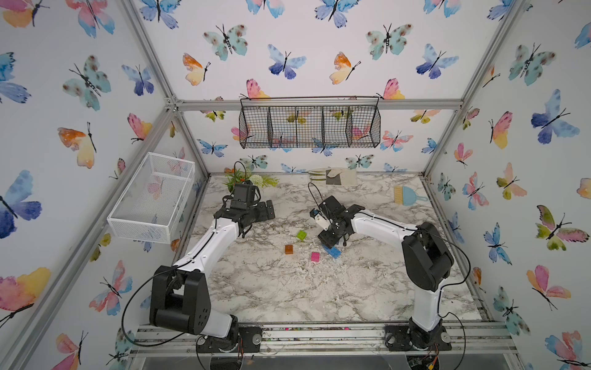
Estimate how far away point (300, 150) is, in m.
1.174
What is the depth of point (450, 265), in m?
0.532
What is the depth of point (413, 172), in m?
1.272
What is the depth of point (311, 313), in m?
0.812
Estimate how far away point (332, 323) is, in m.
0.803
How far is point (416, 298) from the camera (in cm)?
60.7
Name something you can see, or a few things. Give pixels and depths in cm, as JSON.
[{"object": "black wire basket", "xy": [360, 127], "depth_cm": 101.8}]
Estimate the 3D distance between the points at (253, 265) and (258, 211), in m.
0.268
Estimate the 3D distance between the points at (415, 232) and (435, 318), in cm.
27.0
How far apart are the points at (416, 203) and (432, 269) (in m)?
0.666
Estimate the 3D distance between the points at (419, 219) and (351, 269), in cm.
41.2
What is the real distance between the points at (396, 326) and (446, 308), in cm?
20.2
